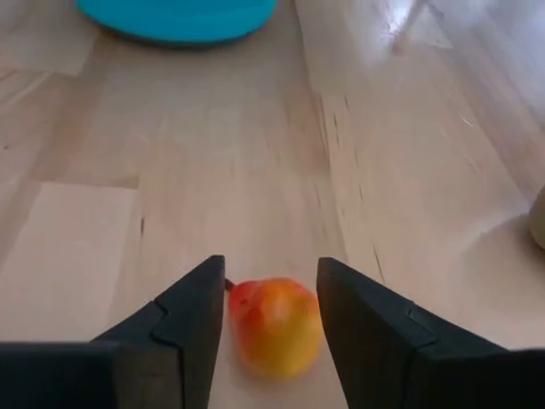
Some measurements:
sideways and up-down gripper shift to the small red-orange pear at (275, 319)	1 millimeter to the left; 14 millimeters down
